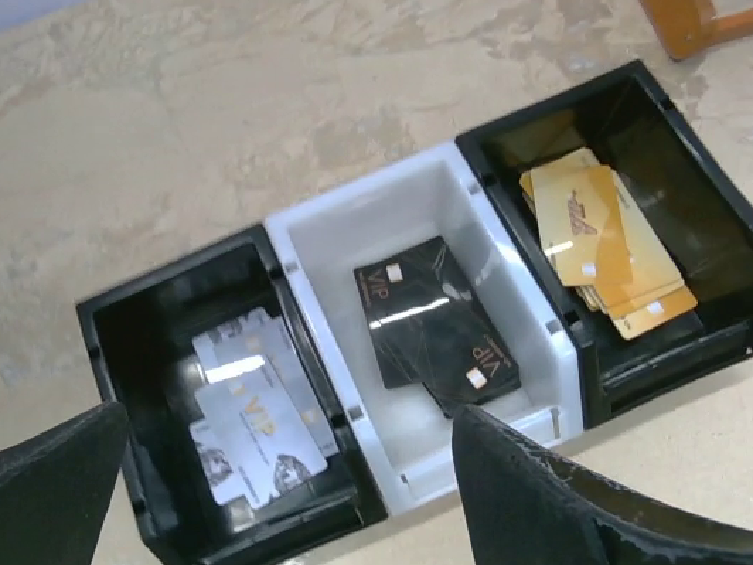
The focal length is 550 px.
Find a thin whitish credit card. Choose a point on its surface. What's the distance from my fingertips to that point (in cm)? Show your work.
Where the fingertips would meet: at (289, 417), depth ≈ 14.8 cm
Thin whitish credit card: at (251, 412), depth ≈ 35.6 cm
Forward = object depth − fingertip depth = 35.6 − 14.8 = 20.8 cm
Right of the fingertips ≈ -3.6 cm
Down from the fingertips ≈ 3.2 cm
Distance = √(forward² + right² + down²) = √(20.8² + (-3.6)² + 3.2²) = 21.4 cm
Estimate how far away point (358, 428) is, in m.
0.28
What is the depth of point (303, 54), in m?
0.45
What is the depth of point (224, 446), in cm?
35.1
